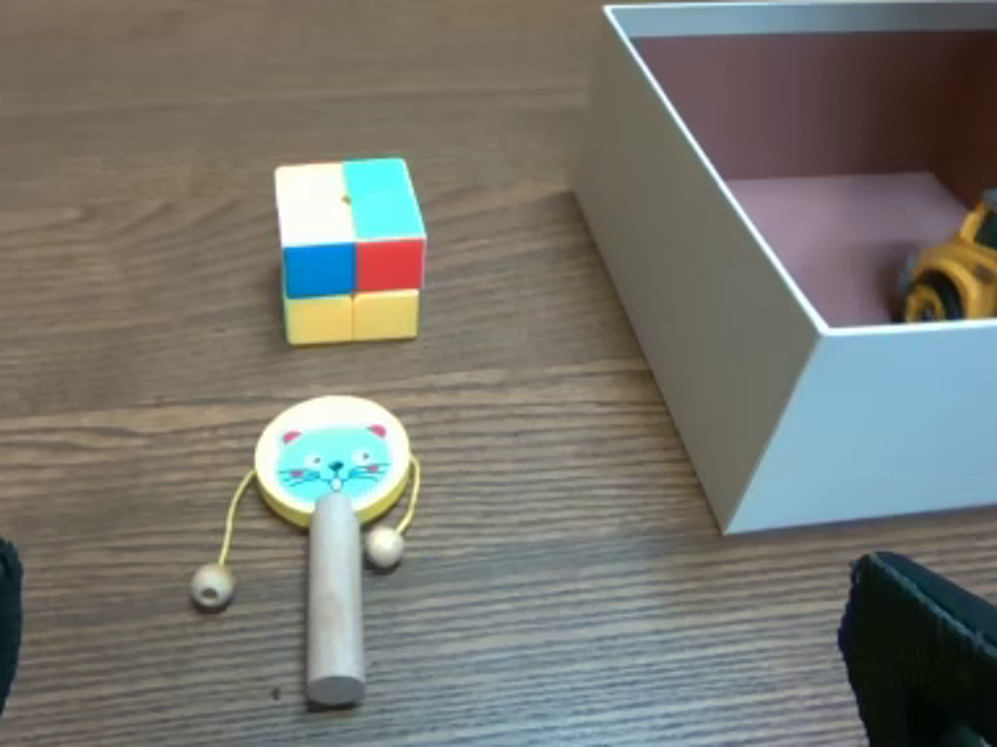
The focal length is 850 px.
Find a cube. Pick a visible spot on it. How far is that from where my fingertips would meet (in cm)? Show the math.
Where the fingertips would meet: pixel (427, 581), depth ≈ 9.5 cm
Cube: pixel (350, 217), depth ≈ 29.8 cm
Forward = object depth - fingertip depth = 29.8 - 9.5 = 20.3 cm
Right of the fingertips ≈ -2.9 cm
Down from the fingertips ≈ -5.7 cm
Total distance = sqrt(forward^2 + right^2 + down^2) = sqrt(20.3^2 + (-2.9)^2 + (-5.7)^2) = 21.3 cm
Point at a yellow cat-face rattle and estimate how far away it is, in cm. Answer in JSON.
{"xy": [334, 472], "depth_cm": 26.6}
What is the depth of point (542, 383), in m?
0.312
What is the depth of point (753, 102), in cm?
37.9
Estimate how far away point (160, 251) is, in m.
0.358
